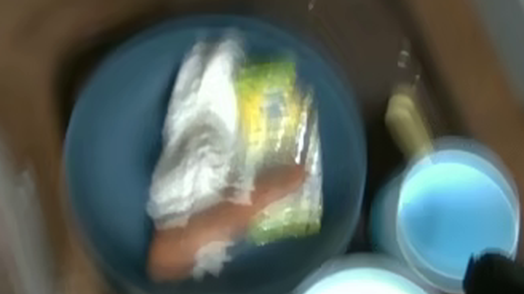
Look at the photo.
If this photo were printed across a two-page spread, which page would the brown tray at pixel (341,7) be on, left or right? Right.
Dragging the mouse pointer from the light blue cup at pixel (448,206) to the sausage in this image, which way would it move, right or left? Left.
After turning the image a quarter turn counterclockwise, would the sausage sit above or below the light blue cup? Below.
